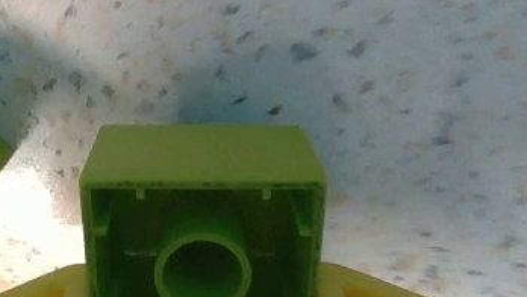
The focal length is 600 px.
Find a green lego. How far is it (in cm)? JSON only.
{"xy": [203, 214], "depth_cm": 8.1}
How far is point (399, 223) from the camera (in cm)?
11.4
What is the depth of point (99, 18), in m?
0.104
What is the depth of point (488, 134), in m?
0.110
